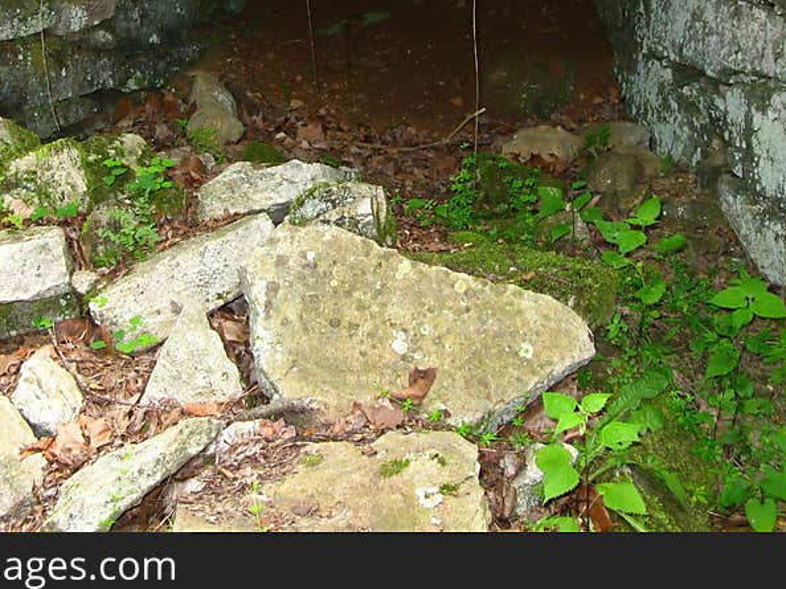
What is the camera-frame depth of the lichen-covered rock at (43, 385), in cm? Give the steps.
Opposite edges: (25, 360), (72, 421)
Real span parallel to the image plane ≈ 23.7 cm
Span in the image = √((72 − 25)² + (421 − 360)²) = 77 px
Focal length ≈ 1080 px
Distance = focal length × real span / span in the image = 1080 × 23.7 / 77 = 332.4 cm
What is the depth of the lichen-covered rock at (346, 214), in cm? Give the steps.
Opposite edges: (290, 206), (393, 228)
Real span parallel to the image plane ≈ 37.1 cm
Span in the image = √((393 − 290)² + (228 − 206)²) = 105 px
Distance = focal length × real span / span in the image = 1080 × 37.1 / 105 = 381.6 cm
